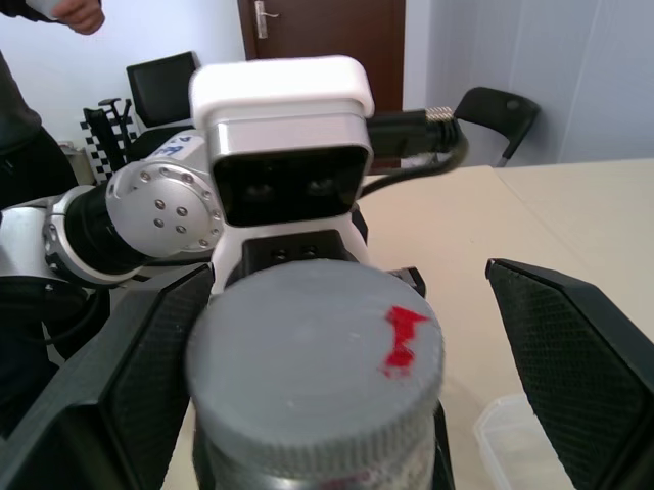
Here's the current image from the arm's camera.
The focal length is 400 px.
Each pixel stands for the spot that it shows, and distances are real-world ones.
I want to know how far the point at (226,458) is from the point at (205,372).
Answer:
1.5 centimetres
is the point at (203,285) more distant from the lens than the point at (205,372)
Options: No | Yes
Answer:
Yes
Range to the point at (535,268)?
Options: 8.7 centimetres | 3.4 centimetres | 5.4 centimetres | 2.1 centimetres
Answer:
8.7 centimetres
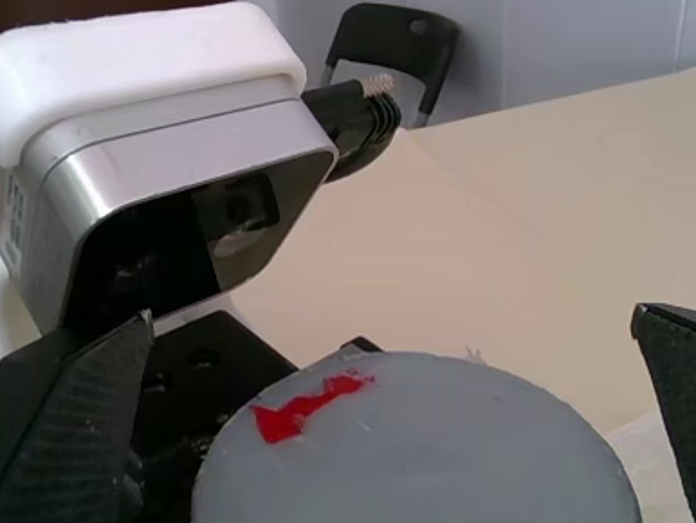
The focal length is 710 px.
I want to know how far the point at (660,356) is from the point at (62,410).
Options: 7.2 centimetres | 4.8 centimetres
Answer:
7.2 centimetres
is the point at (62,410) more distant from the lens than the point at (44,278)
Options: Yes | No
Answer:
No
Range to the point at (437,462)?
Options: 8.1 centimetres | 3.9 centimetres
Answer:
8.1 centimetres
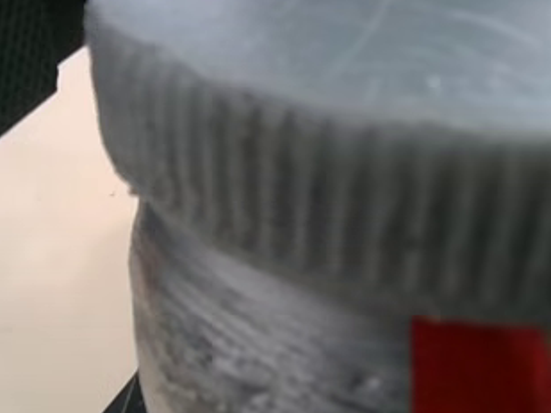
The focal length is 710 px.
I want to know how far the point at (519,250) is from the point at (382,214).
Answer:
1.0 centimetres
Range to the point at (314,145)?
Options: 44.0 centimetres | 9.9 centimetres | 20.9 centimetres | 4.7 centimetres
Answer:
4.7 centimetres
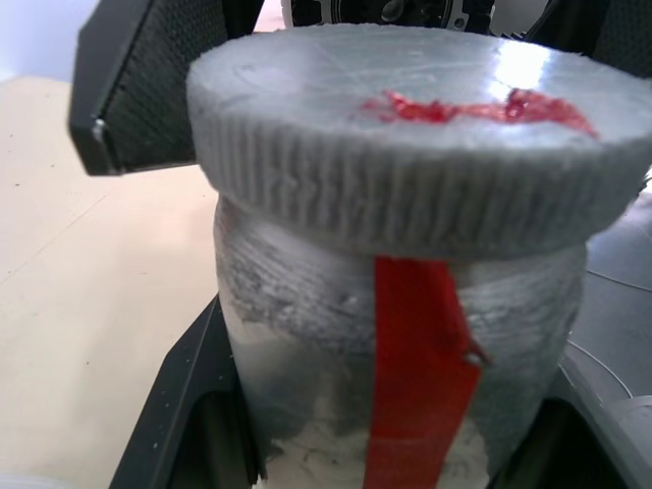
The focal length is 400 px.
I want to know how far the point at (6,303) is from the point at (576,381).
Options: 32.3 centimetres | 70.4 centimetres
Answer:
32.3 centimetres
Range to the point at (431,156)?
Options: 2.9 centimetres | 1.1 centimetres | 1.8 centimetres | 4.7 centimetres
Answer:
4.7 centimetres
